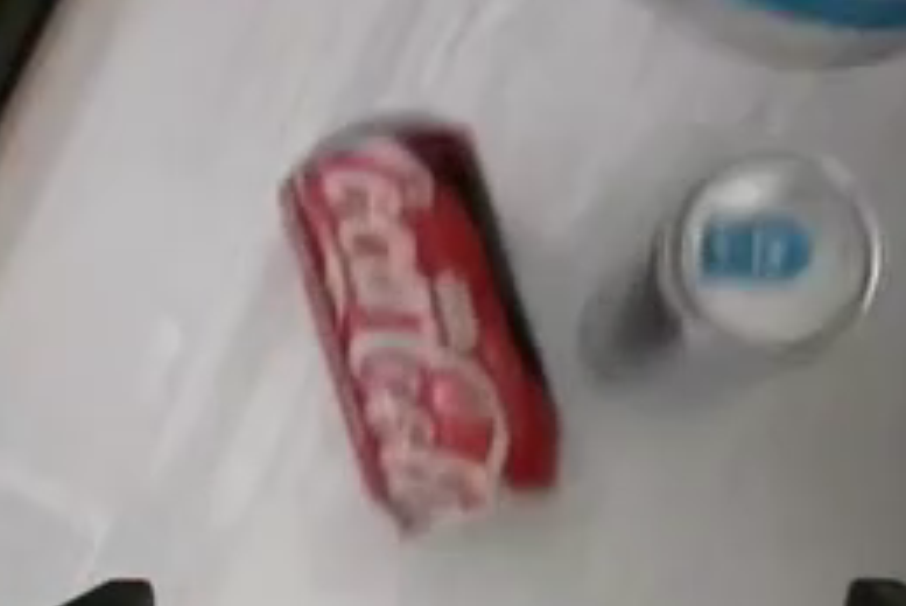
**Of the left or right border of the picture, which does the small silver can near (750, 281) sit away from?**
Left

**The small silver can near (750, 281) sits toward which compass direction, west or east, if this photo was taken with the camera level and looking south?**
West

